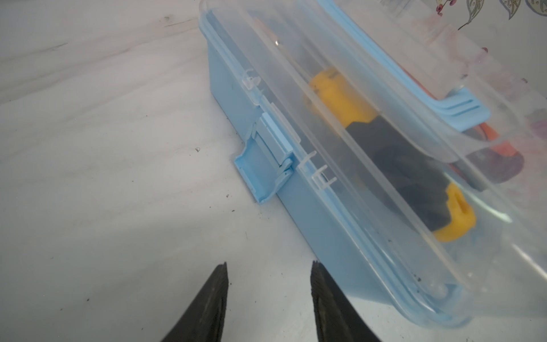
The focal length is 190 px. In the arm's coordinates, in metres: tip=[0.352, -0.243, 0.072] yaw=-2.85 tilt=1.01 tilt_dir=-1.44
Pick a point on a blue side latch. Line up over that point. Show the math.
Blue side latch: pixel (261, 178)
Where the gripper would land: (248, 280)
Error right in the image ~ 0.005 m
Error up in the image ~ 0.075 m
Image right, in the arm's axes = (cos(yaw), sin(yaw)) = (cos(-2.85), sin(-2.85)) = (-0.958, -0.287)
Image up, in the arm's axes = (-sin(yaw), cos(yaw)) = (0.287, -0.958)
Move = error right * image right + error up * image up = 0.005 * (-0.958, -0.287) + 0.075 * (0.287, -0.958) = (0.017, -0.073) m
New position = tip + move = (0.352, -0.243) + (0.017, -0.073) = (0.369, -0.316) m
Distance to move = sqrt(0.017**2 + (-0.073)**2) = 0.075 m
Lined up to begin with (within 0.02 m)? 0.075 >= 0.02, so no
